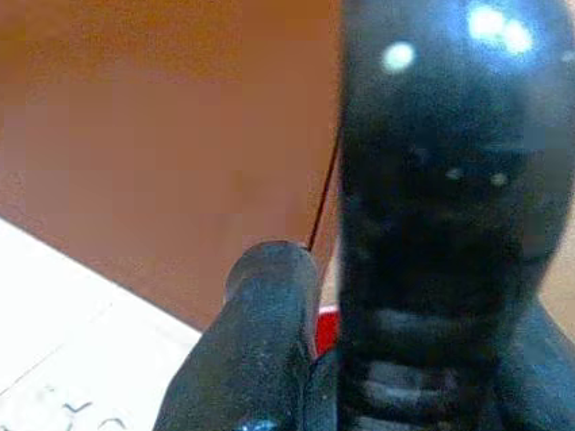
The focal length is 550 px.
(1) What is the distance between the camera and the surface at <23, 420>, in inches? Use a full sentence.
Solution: Seen from the camera, the surface at <23, 420> lies at a depth of 34.1 inches.
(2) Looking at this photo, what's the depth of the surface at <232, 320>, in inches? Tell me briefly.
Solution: The camera depth at the surface at <232, 320> is 2.8 inches.
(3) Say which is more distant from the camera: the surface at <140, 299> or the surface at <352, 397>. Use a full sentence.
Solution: Between the surface at <140, 299> and the surface at <352, 397>, the more distant from the lens is the surface at <140, 299>.
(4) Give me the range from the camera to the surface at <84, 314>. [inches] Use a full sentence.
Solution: The estimated depth of the surface at <84, 314> from the camera is 41.2 inches.
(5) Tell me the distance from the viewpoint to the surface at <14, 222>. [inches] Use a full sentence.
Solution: The distance from the camera to the surface at <14, 222> is 46.6 inches.
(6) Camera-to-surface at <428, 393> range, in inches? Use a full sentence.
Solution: In this image, the depth of the surface at <428, 393> is roughly 2.3 inches.
